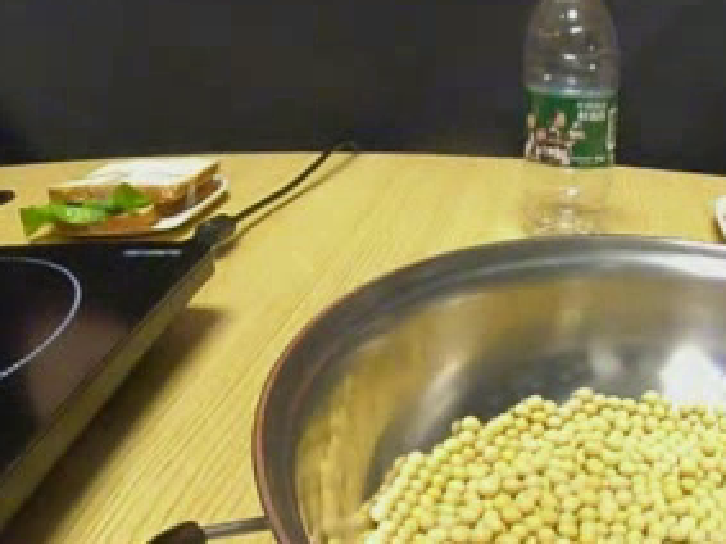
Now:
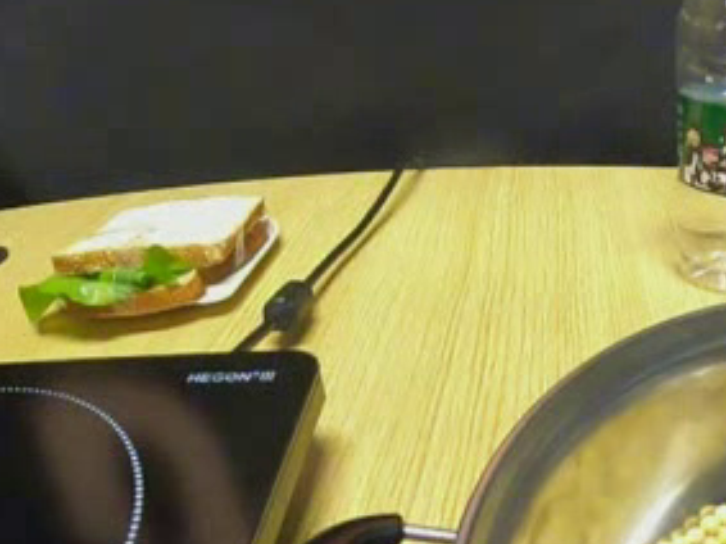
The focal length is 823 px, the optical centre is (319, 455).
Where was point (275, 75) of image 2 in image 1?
[247, 70]
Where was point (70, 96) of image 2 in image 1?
[79, 75]
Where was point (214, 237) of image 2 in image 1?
[172, 182]
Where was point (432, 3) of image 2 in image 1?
[380, 18]
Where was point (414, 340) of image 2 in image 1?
[305, 259]
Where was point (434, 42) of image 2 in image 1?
[379, 50]
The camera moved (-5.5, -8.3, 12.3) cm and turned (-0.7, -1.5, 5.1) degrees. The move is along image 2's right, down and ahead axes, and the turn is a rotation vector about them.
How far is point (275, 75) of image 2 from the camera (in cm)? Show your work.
Match in image 1: (247, 70)
Lens distortion: too large to triangulate
Depth by eye ≈ 61.6 cm
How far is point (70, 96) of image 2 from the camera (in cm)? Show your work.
Match in image 1: (79, 75)
Lens distortion: too large to triangulate
Depth by eye ≈ 65.1 cm
